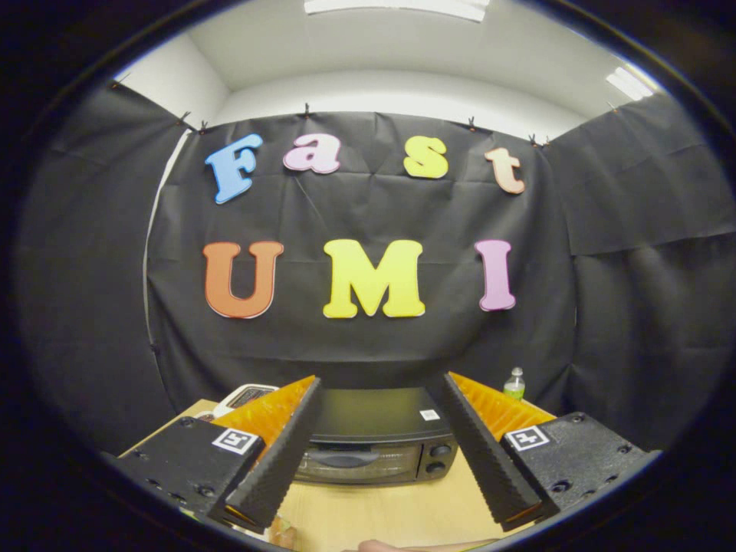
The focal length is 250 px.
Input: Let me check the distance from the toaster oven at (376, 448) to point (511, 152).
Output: About 1.417 metres apart.
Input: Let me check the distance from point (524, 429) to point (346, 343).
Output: About 0.753 metres apart.
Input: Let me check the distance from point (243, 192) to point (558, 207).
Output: About 1.389 metres apart.
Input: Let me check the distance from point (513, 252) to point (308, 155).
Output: About 0.935 metres apart.
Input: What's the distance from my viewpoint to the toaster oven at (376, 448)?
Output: It's 0.299 metres away.
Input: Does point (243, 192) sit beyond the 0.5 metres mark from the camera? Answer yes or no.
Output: Yes.
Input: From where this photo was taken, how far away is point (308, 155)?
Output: Estimated at 0.874 metres.
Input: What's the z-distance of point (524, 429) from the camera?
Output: I'd estimate 0.058 metres.
